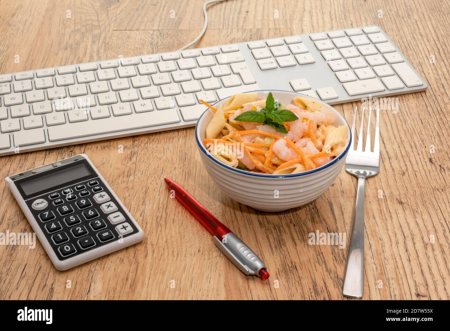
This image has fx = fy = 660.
nearer of the calculator near 73,212 and the spacebar key near 113,124:
the calculator
nearer of the red pen near 221,235 and the spot at pixel 118,36:
the red pen near 221,235
nearer of the spot at pixel 96,74 and the green herb garnish near 269,115:
the green herb garnish near 269,115
nearer of the spot at pixel 345,183 and the white bowl near 271,184:
the white bowl near 271,184
the spot at pixel 449,155 camera depth:
54.4 centimetres
direct distance the red pen near 221,235–the calculator near 73,212:
10.6 centimetres
range the spot at pixel 118,36 to the spacebar key near 113,124:
19.8 centimetres
